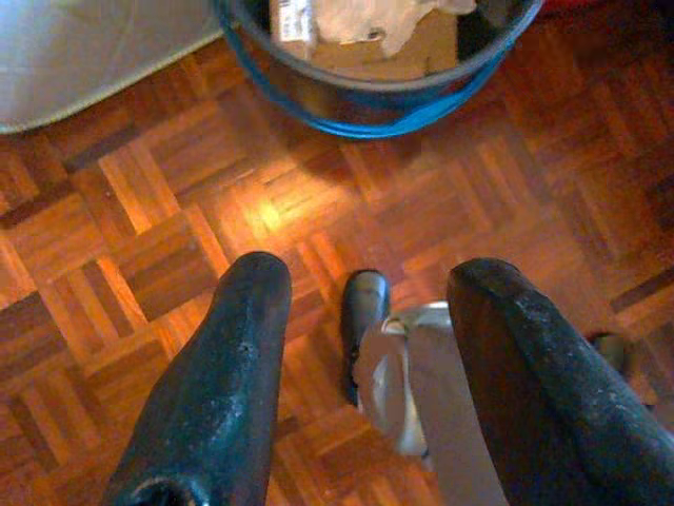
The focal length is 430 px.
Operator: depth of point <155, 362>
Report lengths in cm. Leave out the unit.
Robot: 63.8
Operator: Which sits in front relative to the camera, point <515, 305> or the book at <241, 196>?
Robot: not in this picture
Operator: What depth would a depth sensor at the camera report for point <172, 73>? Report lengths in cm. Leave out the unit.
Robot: 61.7
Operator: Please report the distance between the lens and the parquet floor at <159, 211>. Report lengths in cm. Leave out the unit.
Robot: 63.2
